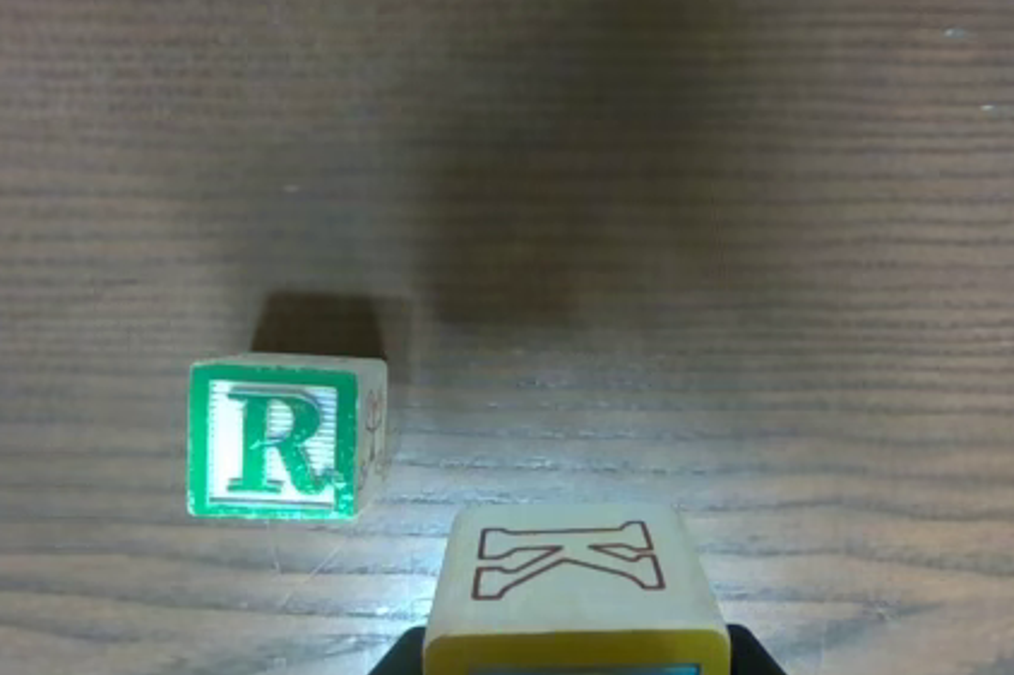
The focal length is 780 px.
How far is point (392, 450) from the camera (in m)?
0.17
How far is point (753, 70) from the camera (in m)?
0.17
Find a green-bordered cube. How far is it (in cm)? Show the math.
Position in the image: (284, 411)
Opposite edges: (284, 516), (289, 355)
Apparent size = √((289 − 284)² + (516 − 355)²) = 161 px
Actual size ≈ 2.9 cm
Distance from the camera = focal length × actual size ÷ apparent size = 780 × 2.9 ÷ 161 = 14.0 cm
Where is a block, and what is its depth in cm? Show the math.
Position in the image: (580, 642)
Opposite edges: (424, 667), (729, 667)
Apparent size = 729 − 424 = 305 px
Actual size ≈ 2.9 cm
Distance from the camera = focal length × actual size ÷ apparent size = 780 × 2.9 ÷ 305 = 7.4 cm
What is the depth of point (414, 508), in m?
0.17
